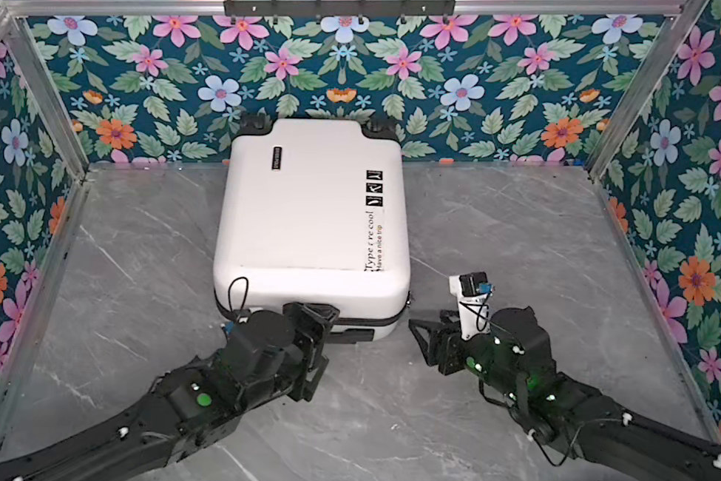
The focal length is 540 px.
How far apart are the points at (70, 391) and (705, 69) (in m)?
1.21
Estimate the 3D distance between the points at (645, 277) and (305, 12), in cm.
84.6
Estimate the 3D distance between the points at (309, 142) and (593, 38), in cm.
57.3
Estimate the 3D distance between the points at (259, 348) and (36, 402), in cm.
53.5
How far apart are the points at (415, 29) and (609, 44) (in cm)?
37.4
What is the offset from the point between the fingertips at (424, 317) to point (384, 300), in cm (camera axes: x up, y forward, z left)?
3.3, -4.0, 6.9
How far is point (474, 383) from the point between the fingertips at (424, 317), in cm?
15.8
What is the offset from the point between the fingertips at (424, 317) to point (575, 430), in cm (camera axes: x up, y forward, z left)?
-7.4, -26.6, -11.1
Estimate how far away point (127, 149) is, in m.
1.24
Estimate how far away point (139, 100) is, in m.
1.12
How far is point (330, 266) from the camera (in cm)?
80.6
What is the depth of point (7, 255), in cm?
100.9
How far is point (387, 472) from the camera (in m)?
0.82
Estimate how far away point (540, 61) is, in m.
1.06
